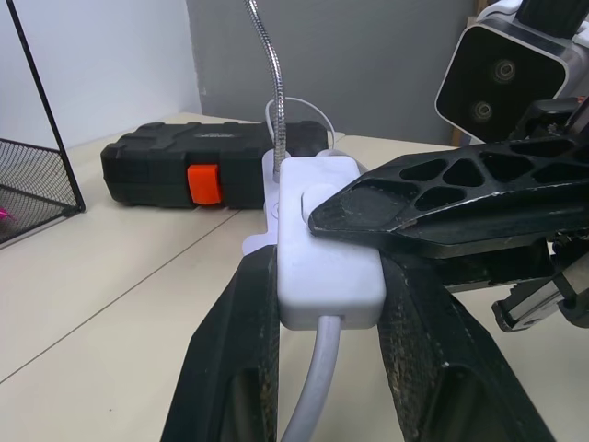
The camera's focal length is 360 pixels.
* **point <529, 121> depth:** 112 mm.
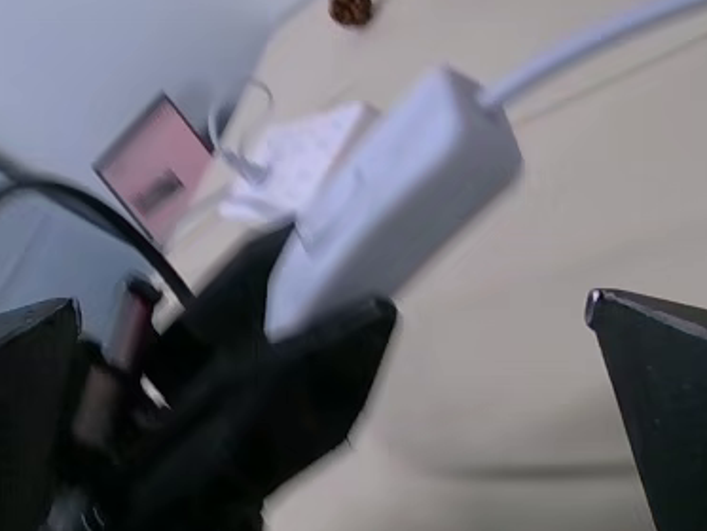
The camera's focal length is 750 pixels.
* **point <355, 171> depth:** 121 mm.
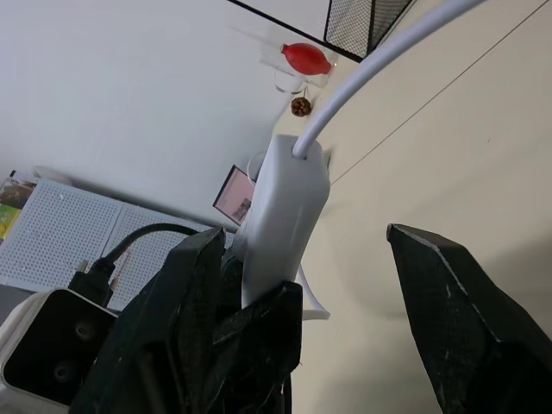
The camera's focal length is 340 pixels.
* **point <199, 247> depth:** 82 mm.
